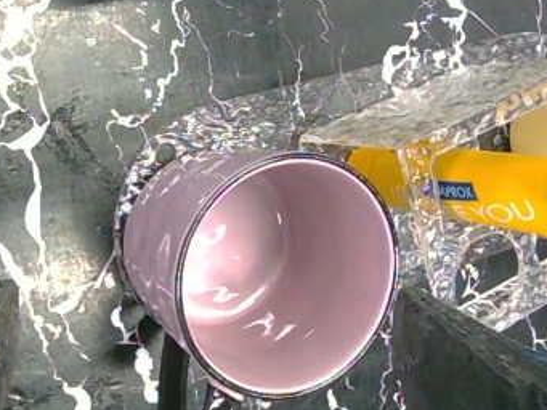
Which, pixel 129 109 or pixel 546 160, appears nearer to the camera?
pixel 546 160

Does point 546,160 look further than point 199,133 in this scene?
No

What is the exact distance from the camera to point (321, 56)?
1.128ft

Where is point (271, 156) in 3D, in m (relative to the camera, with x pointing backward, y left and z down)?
(-0.238, 0.001, -0.017)

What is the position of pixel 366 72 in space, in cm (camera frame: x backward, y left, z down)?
(-35.5, -4.6, -6.6)

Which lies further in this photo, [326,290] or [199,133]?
[199,133]

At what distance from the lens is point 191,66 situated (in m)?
0.315

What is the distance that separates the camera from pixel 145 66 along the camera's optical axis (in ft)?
1.001

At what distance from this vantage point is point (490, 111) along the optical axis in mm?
279

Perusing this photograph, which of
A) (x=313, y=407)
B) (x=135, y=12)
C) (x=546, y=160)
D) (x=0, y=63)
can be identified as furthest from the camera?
(x=313, y=407)

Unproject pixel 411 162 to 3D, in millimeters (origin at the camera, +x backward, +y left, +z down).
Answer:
(-271, -52, -16)

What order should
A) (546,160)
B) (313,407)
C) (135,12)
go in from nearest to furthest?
(546,160)
(135,12)
(313,407)

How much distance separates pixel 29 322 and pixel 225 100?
134mm

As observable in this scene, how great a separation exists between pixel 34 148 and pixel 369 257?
0.479 ft

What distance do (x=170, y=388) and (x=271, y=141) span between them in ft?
0.430

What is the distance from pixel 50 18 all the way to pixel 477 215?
190mm

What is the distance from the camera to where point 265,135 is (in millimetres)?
334

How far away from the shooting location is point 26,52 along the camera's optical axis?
282 millimetres

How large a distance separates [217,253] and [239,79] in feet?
0.270

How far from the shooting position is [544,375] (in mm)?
96

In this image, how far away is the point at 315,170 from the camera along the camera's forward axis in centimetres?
25.5

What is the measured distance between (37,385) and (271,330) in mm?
108

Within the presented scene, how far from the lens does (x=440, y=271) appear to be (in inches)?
10.96
